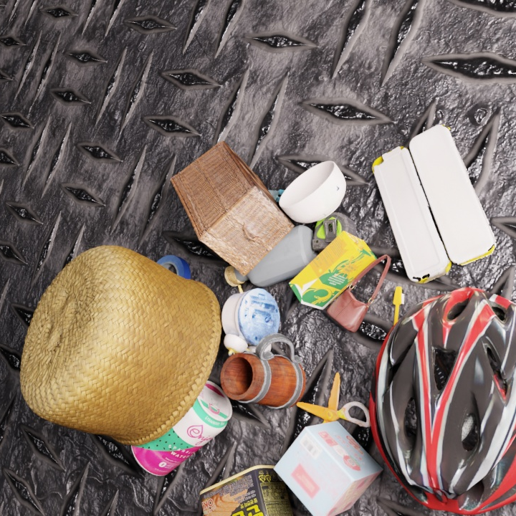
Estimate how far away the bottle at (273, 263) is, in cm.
104.7
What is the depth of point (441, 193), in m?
0.90
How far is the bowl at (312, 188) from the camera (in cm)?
99.9
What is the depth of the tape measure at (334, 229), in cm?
99.0
